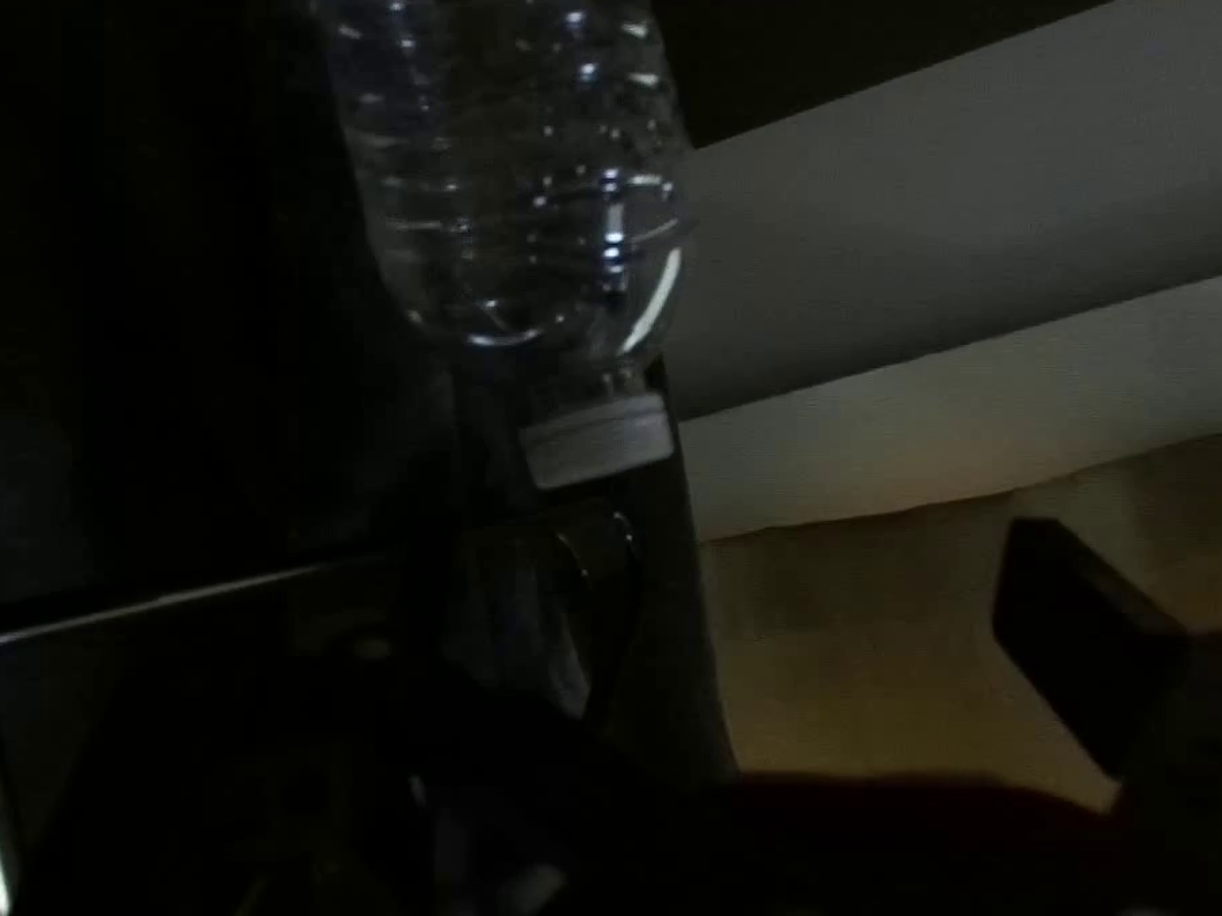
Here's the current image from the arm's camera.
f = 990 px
How wide is the round white cap from the gripper's point of view in cm?
1.3

Estimate how far from the lens the bottle is. Measure in cm.
18.6

Whats the length of the round white cap
Measure in cm.
2.7

